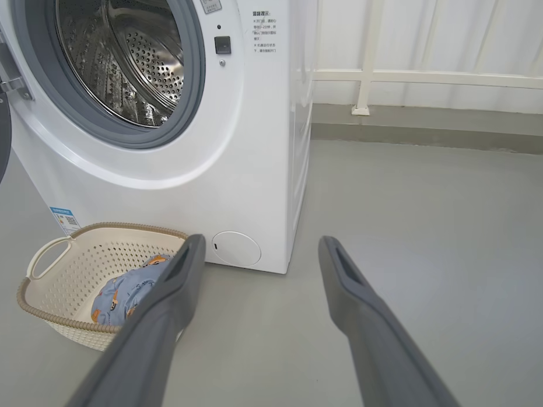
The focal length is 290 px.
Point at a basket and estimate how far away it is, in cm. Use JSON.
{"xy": [109, 247], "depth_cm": 62.3}
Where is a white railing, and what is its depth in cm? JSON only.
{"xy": [371, 75], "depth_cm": 108.1}
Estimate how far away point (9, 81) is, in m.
0.475
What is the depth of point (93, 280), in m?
0.616
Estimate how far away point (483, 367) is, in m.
0.447
